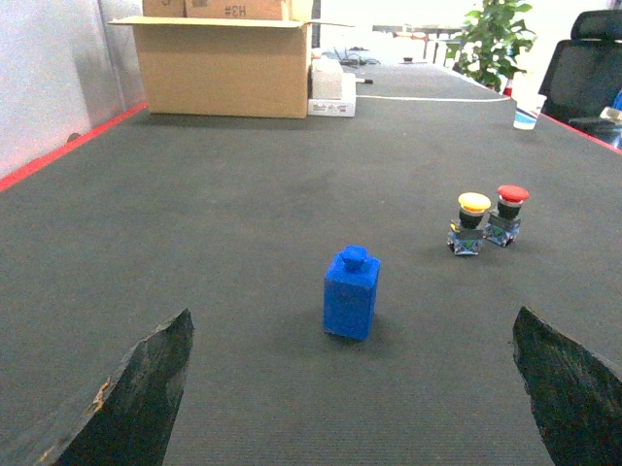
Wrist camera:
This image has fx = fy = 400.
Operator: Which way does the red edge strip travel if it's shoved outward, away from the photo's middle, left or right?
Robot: Left.
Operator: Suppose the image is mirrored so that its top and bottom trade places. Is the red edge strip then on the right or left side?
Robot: Left.
